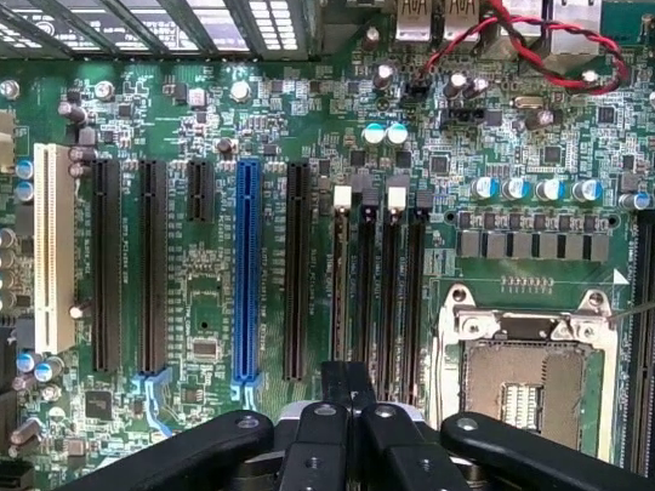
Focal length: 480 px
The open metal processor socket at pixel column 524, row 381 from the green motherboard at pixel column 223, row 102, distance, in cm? about 17.1 centimeters
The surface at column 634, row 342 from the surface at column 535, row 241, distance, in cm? about 6.0 centimeters
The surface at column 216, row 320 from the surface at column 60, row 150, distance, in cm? about 9.4 centimeters
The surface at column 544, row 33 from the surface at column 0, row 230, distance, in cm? about 22.7 centimeters
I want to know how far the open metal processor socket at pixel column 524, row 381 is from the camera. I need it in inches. about 7.9 inches
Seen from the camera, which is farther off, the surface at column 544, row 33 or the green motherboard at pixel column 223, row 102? the green motherboard at pixel column 223, row 102
